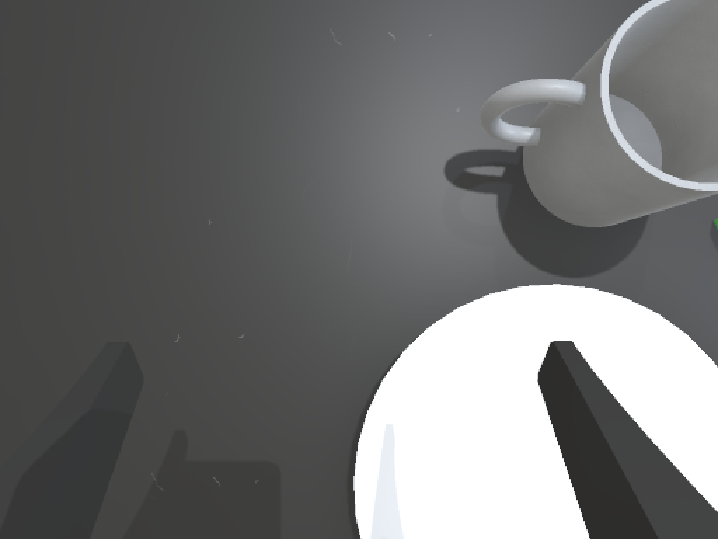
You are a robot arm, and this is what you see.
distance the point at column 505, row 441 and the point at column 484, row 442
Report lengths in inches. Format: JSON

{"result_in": 0.5}

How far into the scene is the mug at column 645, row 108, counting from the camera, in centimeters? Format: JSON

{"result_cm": 27.5}

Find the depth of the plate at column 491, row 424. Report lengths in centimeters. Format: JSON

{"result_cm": 26.9}

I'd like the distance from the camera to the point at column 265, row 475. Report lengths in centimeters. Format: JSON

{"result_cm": 27.3}

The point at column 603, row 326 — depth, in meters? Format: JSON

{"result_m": 0.261}

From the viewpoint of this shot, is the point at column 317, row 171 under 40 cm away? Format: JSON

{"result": true}

